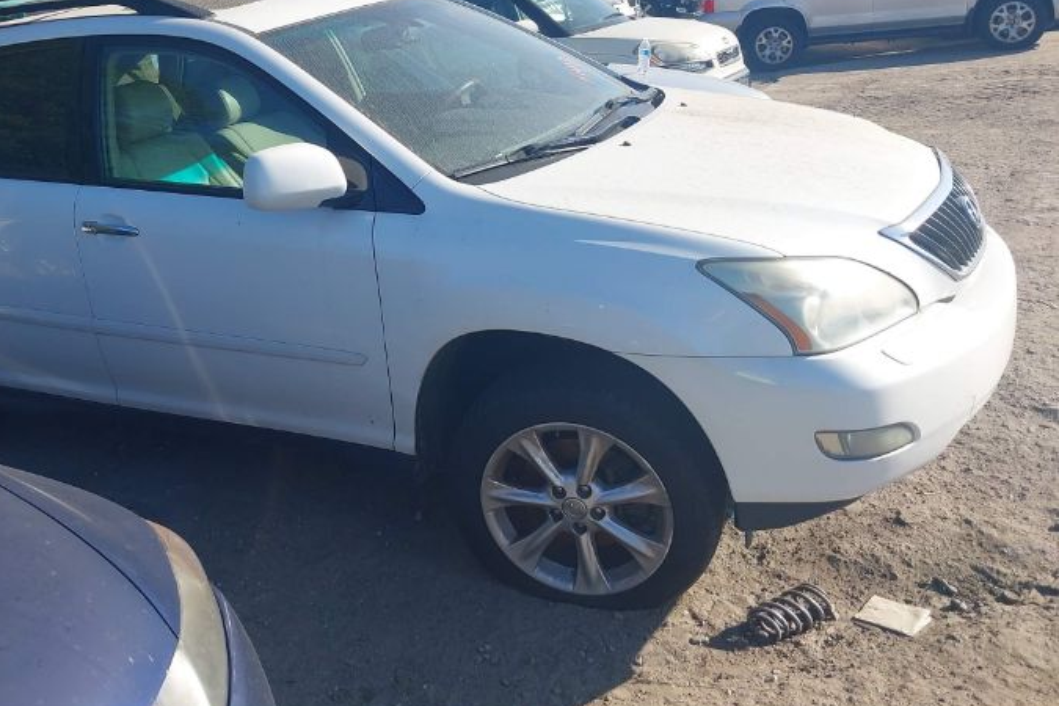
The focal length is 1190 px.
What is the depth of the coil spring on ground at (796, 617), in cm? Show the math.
Endpoints: (746, 632), (829, 597)
Real size ≈ 25.9 cm
Apparent size = √((829 − 746)² + (632 − 597)²) = 90 px
Depth = focal length × real size / apparent size = 1190 × 25.9 / 90 = 342.5 cm
